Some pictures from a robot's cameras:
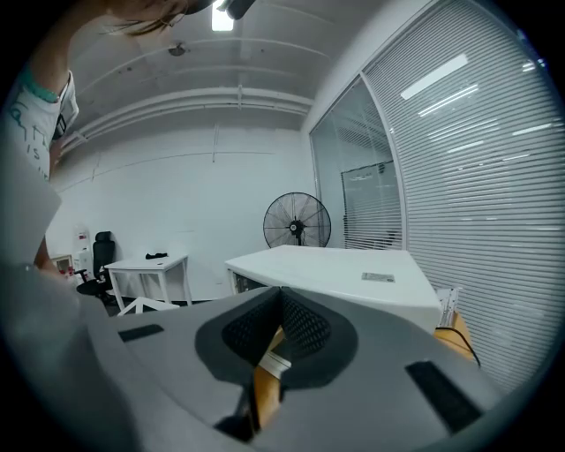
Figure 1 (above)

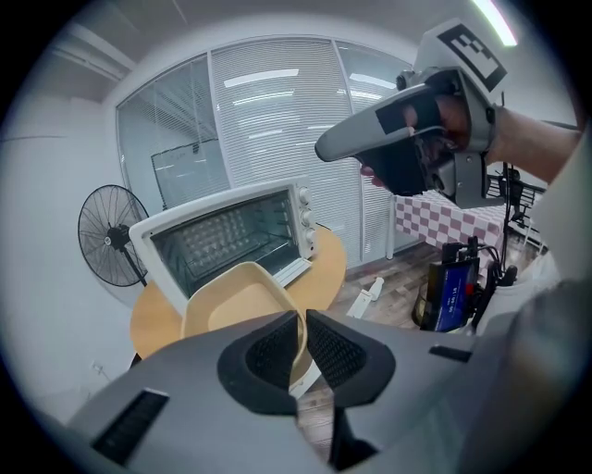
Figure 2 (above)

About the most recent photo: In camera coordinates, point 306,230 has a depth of 0.41 metres.
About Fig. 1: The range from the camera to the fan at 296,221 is 1.49 metres.
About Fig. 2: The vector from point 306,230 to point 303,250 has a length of 0.06 metres.
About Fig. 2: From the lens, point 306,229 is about 0.41 metres away.
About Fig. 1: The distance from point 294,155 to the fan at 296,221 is 1.08 metres.
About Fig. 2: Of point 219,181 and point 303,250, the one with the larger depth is point 219,181.
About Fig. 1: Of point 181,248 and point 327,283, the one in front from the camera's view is point 327,283.
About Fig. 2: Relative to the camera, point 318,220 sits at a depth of 1.22 metres.
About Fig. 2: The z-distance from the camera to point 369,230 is 1.34 metres.
